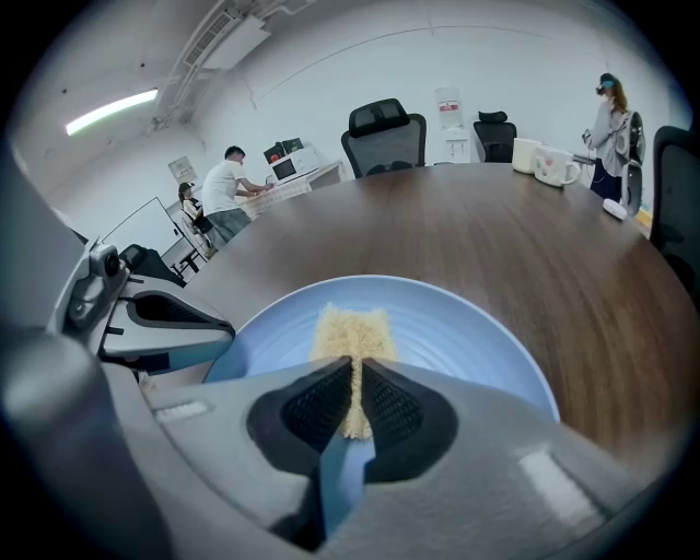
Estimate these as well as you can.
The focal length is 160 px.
The distance between the lens and the plate at 471,328 is 95 millimeters.
The distance from the camera to the sponge at 351,328 is 125 millimeters.
From the plate at 471,328 to the spot at pixel 337,245 it is 221 millimeters.
Out of the spot at pixel 346,279 and the spot at pixel 337,245, closest to the camera is the spot at pixel 346,279.
